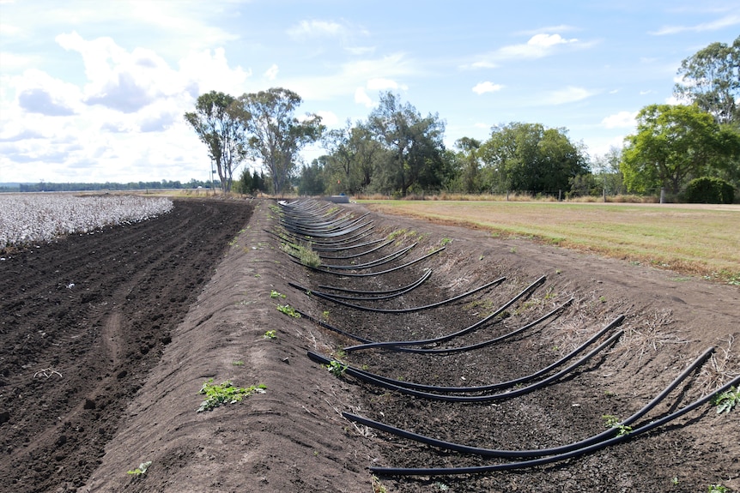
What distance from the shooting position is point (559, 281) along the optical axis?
8.14 metres

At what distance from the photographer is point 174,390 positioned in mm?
4754

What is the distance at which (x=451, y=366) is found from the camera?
648 cm

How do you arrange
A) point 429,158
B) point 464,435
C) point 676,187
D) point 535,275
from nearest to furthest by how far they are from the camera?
point 464,435
point 535,275
point 676,187
point 429,158

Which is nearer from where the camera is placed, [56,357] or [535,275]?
[56,357]

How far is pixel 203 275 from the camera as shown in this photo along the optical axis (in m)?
11.2

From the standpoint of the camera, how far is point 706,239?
41.9 feet

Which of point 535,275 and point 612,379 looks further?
point 535,275

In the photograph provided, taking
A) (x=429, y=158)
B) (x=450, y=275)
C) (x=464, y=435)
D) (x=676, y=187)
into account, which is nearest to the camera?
(x=464, y=435)

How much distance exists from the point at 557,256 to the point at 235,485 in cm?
873

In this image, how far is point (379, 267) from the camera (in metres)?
13.5

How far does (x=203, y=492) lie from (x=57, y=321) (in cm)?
587

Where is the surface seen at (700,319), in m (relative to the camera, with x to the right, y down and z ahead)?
(3.76, 0.83, 5.57)

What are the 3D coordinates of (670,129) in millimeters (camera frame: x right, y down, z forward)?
(25673, -10035, 41844)

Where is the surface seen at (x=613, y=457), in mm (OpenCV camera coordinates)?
(2150, 1865, 4332)

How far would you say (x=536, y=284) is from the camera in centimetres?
841

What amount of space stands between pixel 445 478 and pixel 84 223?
20.4 m

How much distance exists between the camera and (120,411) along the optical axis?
16.0 ft

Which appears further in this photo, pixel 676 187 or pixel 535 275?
pixel 676 187

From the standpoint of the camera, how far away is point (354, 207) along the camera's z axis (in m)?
31.3

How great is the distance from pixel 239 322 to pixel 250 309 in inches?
22.4

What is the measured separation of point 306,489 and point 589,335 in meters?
4.81

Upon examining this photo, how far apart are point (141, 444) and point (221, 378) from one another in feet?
2.96
